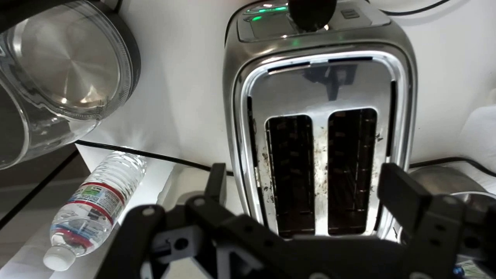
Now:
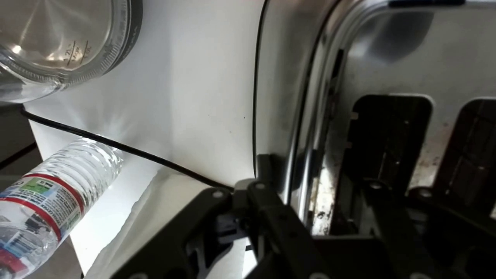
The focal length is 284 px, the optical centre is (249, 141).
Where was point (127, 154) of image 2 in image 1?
[148, 158]
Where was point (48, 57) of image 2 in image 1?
[84, 101]
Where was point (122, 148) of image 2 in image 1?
[144, 154]
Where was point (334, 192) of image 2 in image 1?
[270, 174]
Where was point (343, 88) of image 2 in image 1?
[256, 116]
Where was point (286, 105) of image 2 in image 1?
[229, 127]
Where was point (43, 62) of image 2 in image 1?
[82, 104]
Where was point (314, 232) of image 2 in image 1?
[264, 200]
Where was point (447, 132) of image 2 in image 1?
[325, 132]
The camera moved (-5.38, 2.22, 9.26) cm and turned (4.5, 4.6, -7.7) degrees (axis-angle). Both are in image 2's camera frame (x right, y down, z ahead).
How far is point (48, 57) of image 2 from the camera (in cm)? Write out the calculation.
In image 1: (84, 101)
Lens distortion: small
Corrected for the turn = (84, 101) rotated by (-4.5, -4.6, 7.7) degrees = (60, 98)
Shift in y = 98 - 57 = 41 px
Pixels from centre = 98 - 141 = -43 px
Depth = (focal length * move down - pixels from centre * move ahead) / shift = (284 * 2.22 - (-43) * 9.26) / 41 = (630.48 - (-398.18)) / 41 = 1028.66 / 41 = 25.1 cm
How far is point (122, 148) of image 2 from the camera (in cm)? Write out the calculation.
In image 1: (144, 154)
Lens distortion: small
Corrected for the turn = (144, 154) rotated by (-4.5, -4.6, 7.7) degrees = (114, 161)
Shift in y = 161 - 148 = 13 px
Pixels from centre = 161 - 141 = 20 px
Depth = (focal length * move down - pixels from centre * move ahead) / shift = (284 * 2.22 - 20 * 9.26) / 13 = (630.48 - 185.2) / 13 = 445.28 / 13 = 34.3 cm
